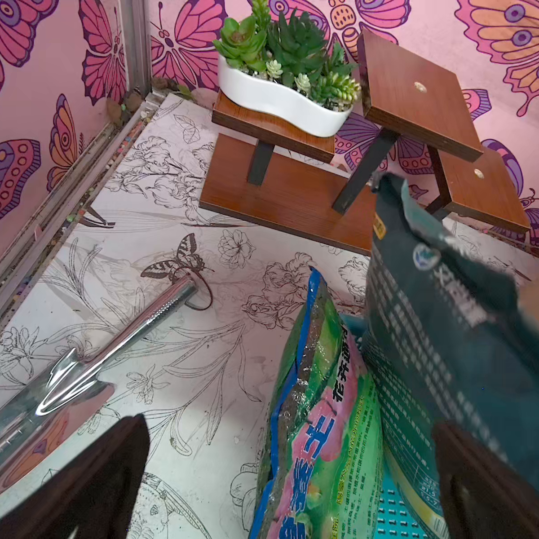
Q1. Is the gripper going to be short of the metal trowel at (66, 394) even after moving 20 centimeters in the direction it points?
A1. no

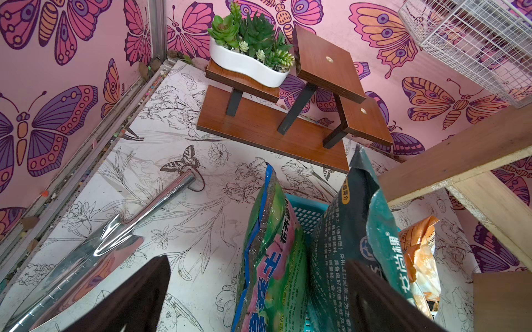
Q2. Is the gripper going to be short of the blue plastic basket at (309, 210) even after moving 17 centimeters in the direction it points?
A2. yes

